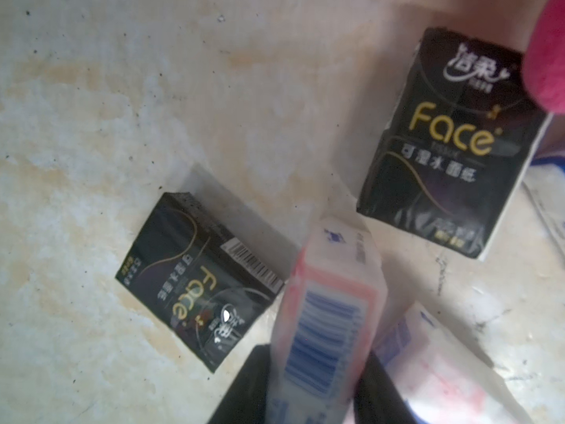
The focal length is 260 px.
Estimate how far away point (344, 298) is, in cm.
7.1
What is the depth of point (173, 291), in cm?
11.2
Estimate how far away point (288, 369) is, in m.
0.075
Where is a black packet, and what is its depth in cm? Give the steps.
Location: (194, 275)
Endpoints: (142, 227), (249, 328)
Size in pixels = sqrt((249 - 142)**2 + (328 - 227)**2) = 147 px
True size ~ 6.0 cm
Depth = focal length * true size / size in pixels = 260 * 6.0 / 147 = 10.6 cm
